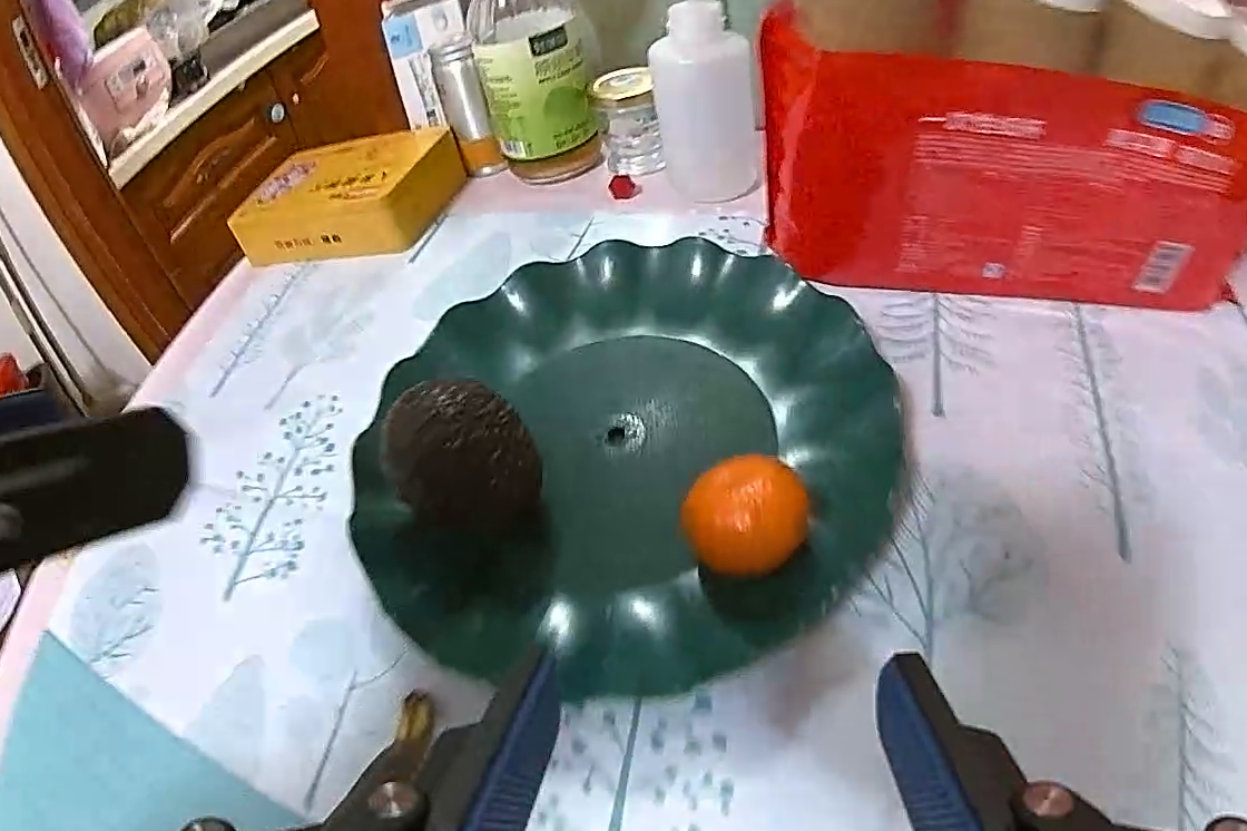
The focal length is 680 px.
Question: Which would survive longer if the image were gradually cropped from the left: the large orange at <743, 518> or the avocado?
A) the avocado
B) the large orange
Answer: B

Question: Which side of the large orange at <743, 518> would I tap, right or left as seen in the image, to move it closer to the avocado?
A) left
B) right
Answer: B

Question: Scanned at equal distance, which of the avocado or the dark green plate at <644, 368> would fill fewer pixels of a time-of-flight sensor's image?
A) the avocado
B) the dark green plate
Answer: A

